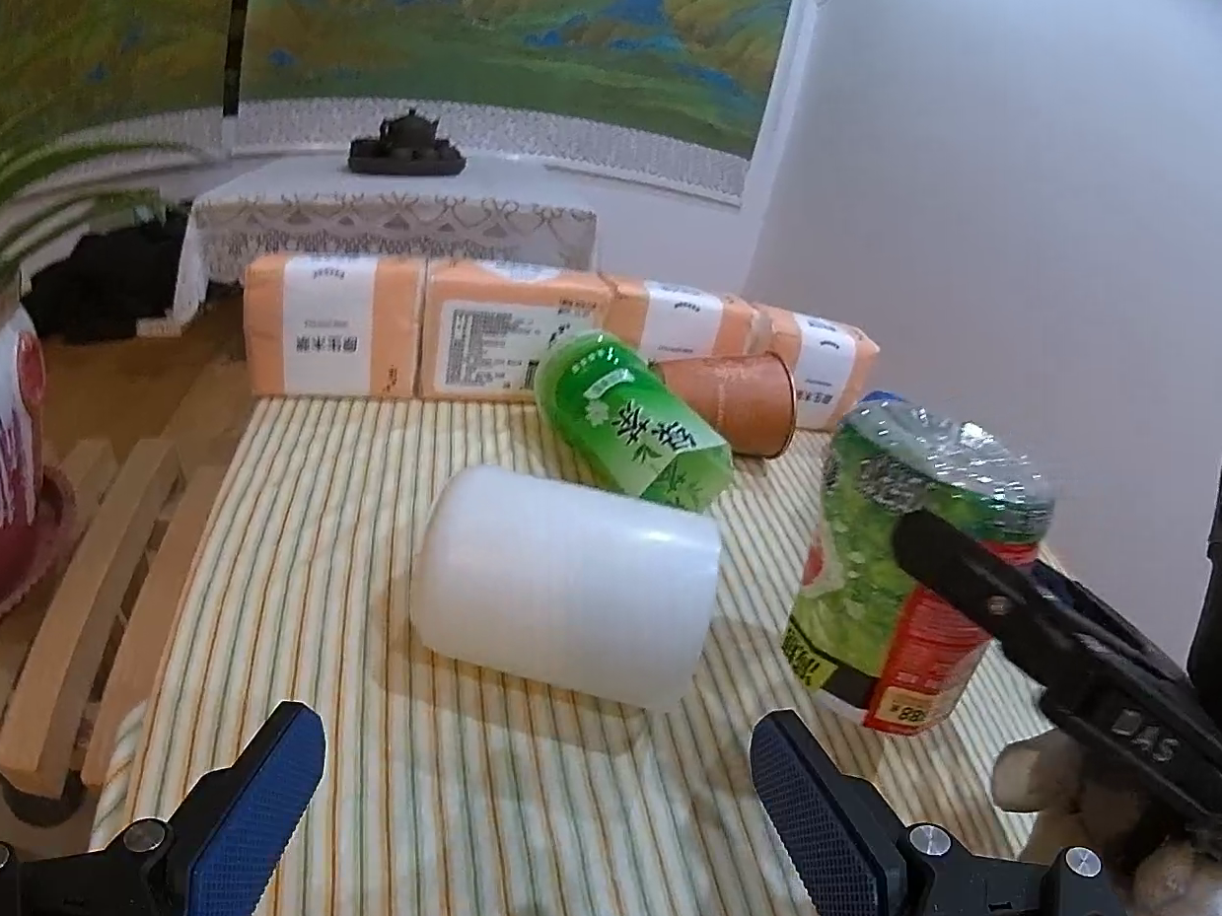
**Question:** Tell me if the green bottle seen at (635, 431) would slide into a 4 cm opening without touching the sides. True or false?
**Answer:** False

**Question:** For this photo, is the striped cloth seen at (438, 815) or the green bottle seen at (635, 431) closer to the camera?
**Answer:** Looks like the striped cloth.

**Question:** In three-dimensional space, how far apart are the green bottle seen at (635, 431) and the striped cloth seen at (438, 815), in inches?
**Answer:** roughly 7.8 in

